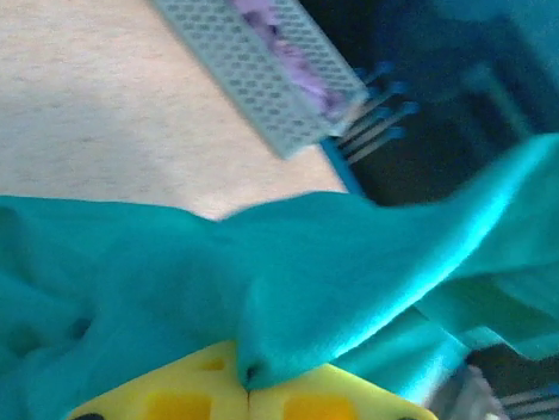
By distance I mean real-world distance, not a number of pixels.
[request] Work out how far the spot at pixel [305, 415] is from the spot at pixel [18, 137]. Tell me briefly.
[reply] Estimated: 351 millimeters.
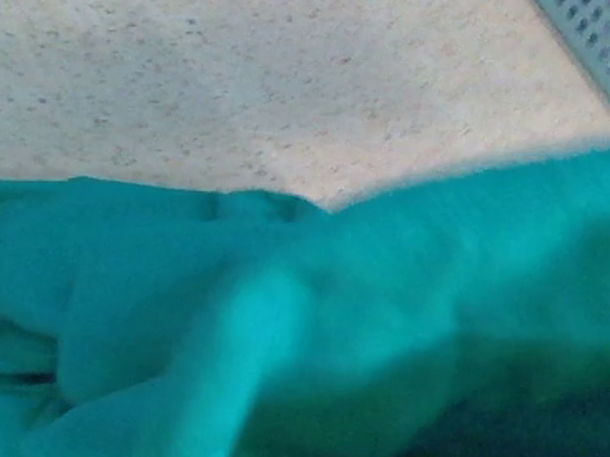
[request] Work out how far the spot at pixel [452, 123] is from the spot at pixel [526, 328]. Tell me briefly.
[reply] Estimated: 413 millimeters.
